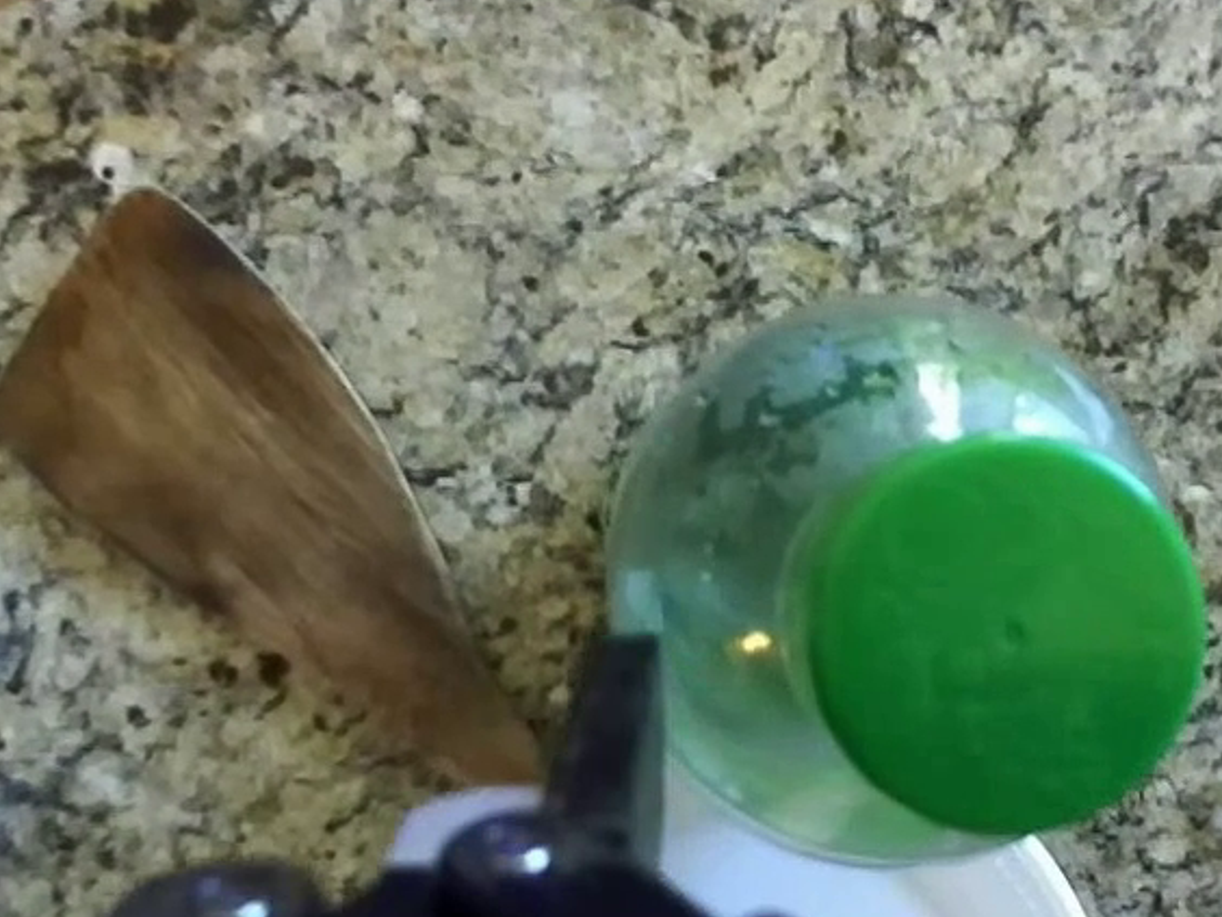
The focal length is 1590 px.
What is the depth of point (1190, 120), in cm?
41.6
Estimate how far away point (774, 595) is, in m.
0.192
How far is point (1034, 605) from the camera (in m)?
0.161
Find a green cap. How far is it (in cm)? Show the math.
Pixel: (1002, 575)
Endpoints: (984, 436), (1025, 833)
Size in the image = √((1025 - 984)² + (833 - 436)²) = 399 px
Physical size ≈ 4.1 cm
Distance = focal length × physical size / size in the image = 1590 × 4.1 / 399 = 16.3 cm
